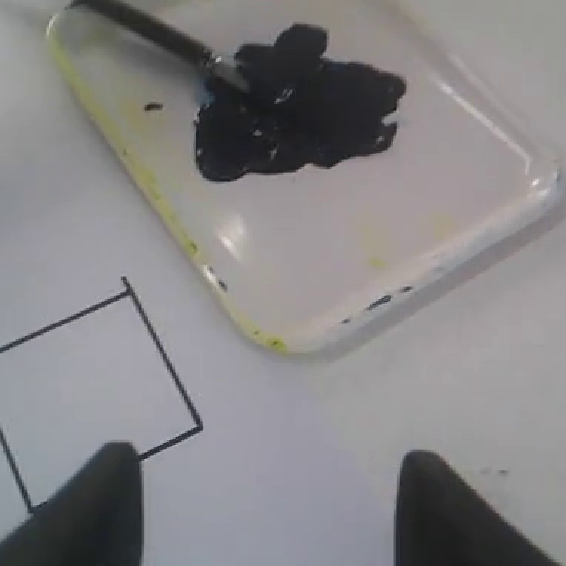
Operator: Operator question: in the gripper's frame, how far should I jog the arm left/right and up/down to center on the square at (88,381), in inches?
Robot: The gripper should go 3.4in left and 2.8in down.
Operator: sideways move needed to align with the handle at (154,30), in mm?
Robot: 67mm left or so.
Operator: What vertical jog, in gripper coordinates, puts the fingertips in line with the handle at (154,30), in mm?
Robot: It's 83mm up.
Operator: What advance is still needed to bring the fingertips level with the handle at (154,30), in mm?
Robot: The handle at (154,30): 345mm.
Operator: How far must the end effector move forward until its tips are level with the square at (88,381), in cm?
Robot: The square at (88,381): 20.9cm.
